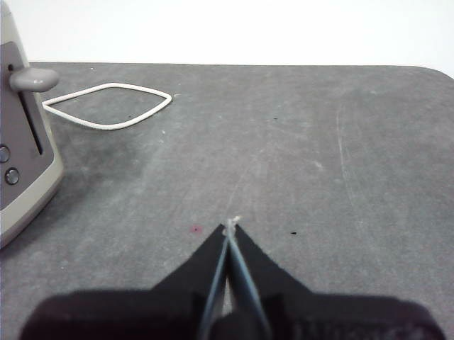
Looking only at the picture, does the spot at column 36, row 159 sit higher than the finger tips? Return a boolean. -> True
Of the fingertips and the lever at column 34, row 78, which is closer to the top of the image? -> The lever at column 34, row 78
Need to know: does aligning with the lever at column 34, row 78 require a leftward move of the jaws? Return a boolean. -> True
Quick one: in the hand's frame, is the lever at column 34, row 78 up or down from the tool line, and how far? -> Up by 1.9 inches
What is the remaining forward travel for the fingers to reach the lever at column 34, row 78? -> 5.3 inches
